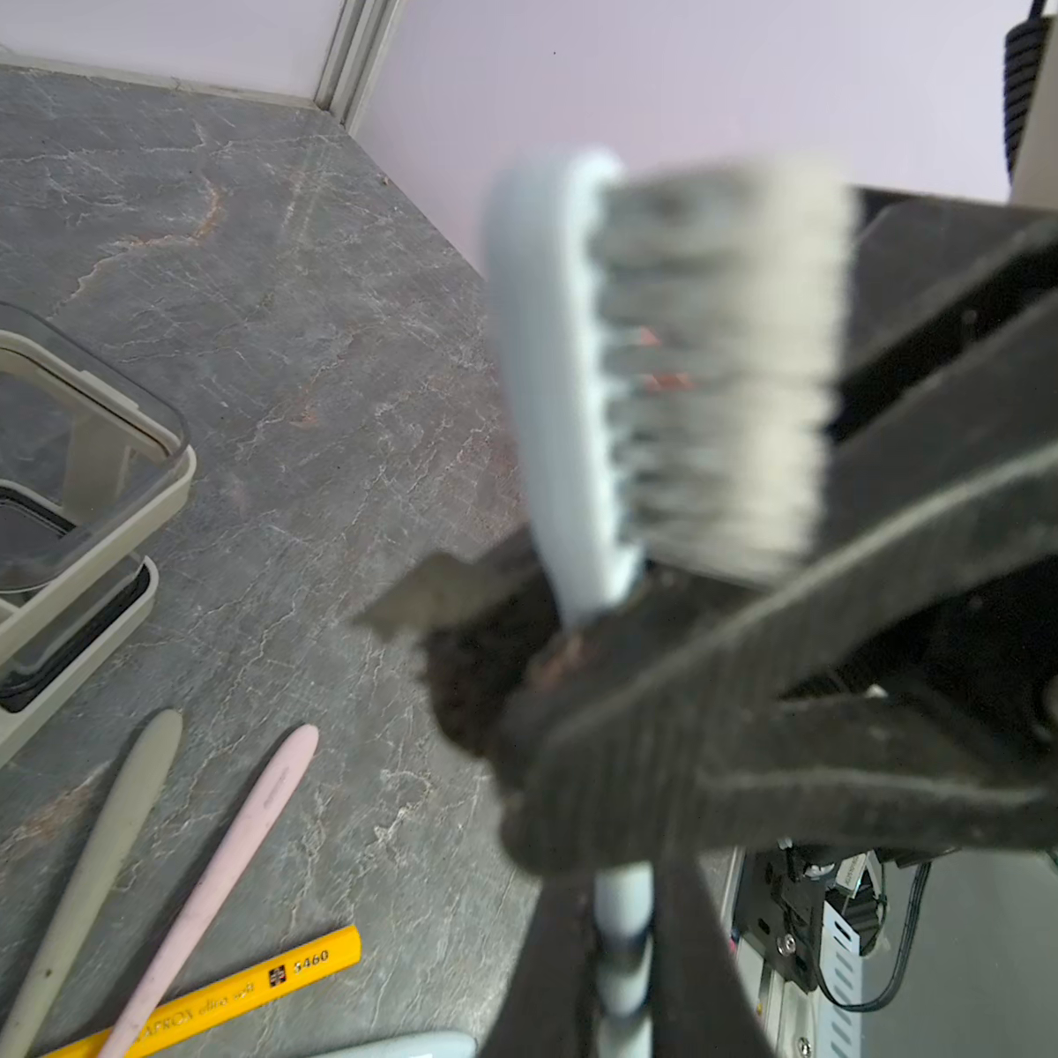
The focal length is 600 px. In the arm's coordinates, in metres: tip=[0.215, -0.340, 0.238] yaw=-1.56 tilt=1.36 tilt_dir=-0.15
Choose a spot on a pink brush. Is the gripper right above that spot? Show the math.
Pink brush: at (249, 828)
Where the gripper would land: below the picture
Error right in the picture ≈ -0.032 m
Error up in the picture ≈ 0.066 m
Picture right, in the arm's axes = (cos(yaw), sin(yaw)) = (cos(-1.56), sin(-1.56)) = (0.011, -1.000)
Picture up, in the arm's axes = (-sin(yaw), cos(yaw)) = (1.000, 0.011)
Move = error right · picture right + error up · picture up = -0.032 · (0.011, -1.000) + 0.066 · (1.000, 0.011) = (0.066, 0.033) m
New position = tip + move = (0.215, -0.340) + (0.066, 0.033) = (0.281, -0.307) m
Length of the move = √(0.066² + 0.033²) = 0.074 m
Lined up (within 0.02 m)? 0.074 ≥ 0.02, so no
